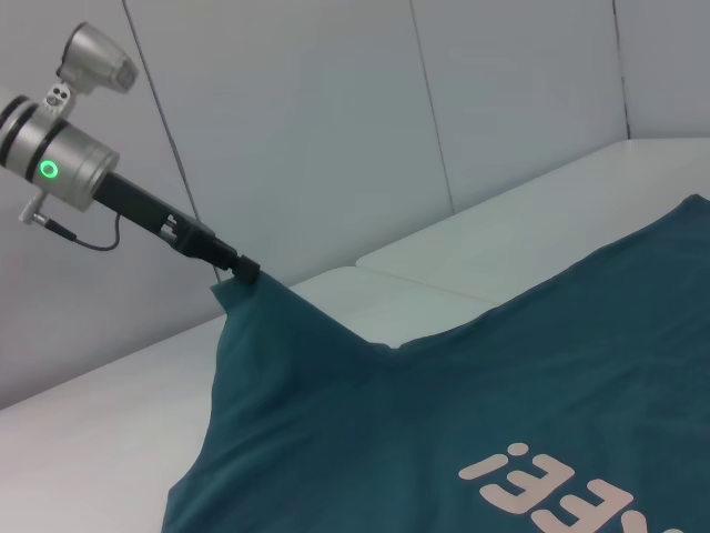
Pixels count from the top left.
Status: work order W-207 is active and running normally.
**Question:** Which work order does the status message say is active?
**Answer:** The active work order is W-207.

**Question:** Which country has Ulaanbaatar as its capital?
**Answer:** Mongolia

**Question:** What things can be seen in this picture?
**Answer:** Robot arm with a gripper, teal fabric with pale lettering, white table, pale panelled wall

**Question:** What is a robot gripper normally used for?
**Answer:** It is used for grasping, holding and moving objects.

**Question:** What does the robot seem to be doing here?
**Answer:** A robot arm seems to be lifting or spreading out a piece of cloth by its corner.

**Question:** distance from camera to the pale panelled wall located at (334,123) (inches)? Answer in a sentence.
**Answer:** It's roughly 37.4 inches from the lens.

